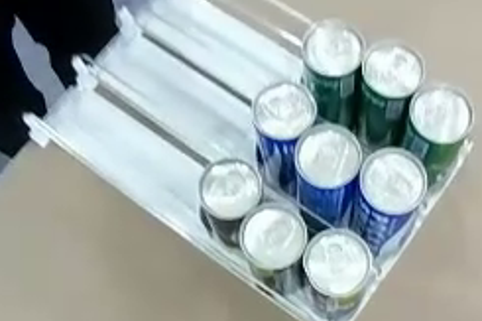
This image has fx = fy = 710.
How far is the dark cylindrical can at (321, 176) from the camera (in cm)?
54.2
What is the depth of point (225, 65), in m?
0.73
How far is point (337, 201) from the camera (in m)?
0.56
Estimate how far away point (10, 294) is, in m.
0.67
